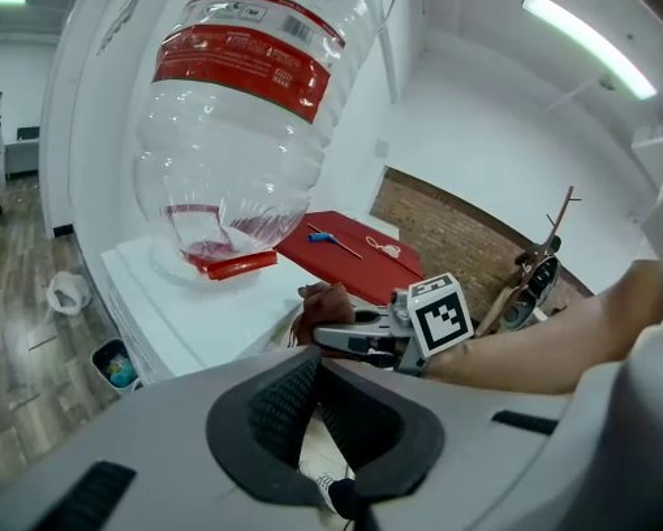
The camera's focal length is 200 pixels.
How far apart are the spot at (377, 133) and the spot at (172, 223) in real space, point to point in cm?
roughly 222.5 cm
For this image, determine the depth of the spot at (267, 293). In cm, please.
roughly 27.5 cm
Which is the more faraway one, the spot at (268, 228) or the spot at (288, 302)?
the spot at (288, 302)
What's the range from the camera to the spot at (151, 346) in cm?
roughly 14.3 cm
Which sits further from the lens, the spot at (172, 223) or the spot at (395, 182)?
the spot at (395, 182)
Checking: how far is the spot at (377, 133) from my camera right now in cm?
roughly 181.6 cm
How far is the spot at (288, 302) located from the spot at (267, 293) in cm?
roughly 3.3 cm
